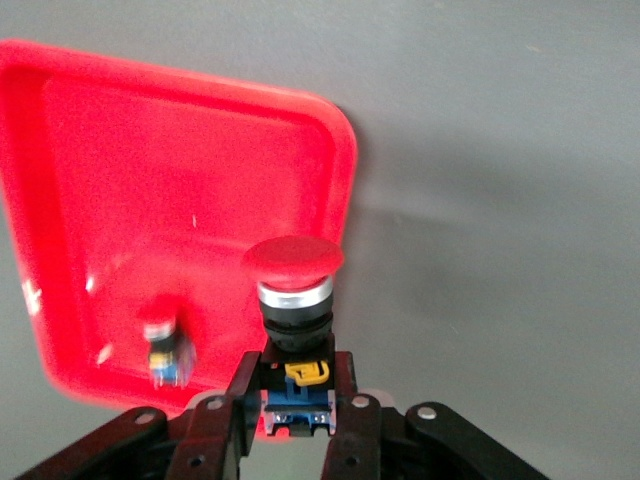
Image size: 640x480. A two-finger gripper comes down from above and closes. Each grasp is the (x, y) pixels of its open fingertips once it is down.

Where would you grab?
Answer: [[146, 344], [200, 337]]

